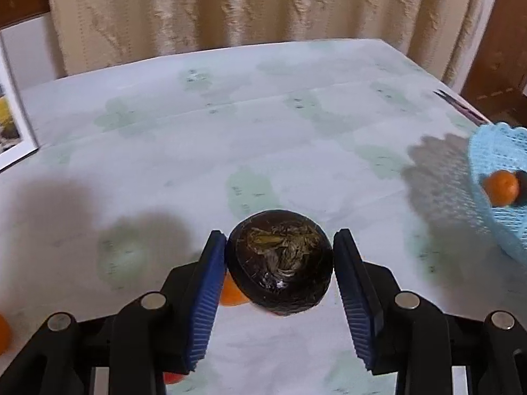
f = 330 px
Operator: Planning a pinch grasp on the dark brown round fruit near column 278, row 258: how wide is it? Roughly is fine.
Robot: I'd put it at 4 centimetres.
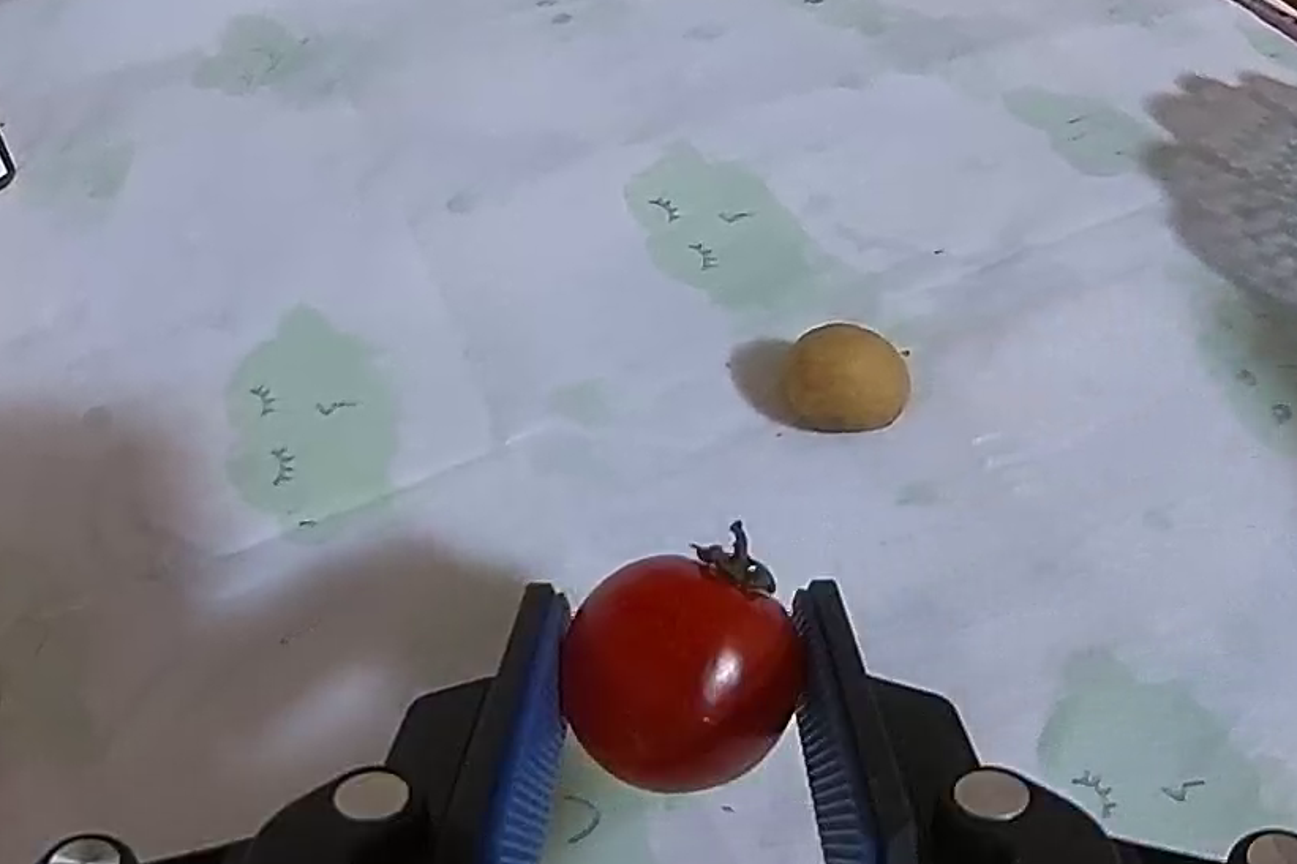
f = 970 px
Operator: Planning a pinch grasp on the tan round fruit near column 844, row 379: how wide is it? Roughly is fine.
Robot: I'd put it at 3 centimetres.
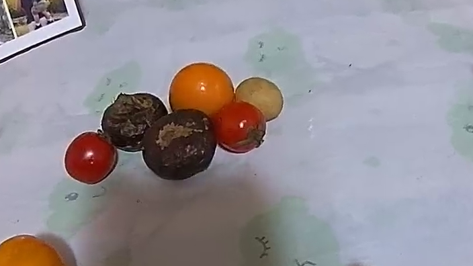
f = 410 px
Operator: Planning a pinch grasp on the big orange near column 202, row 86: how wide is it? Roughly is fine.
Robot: I'd put it at 4 centimetres.
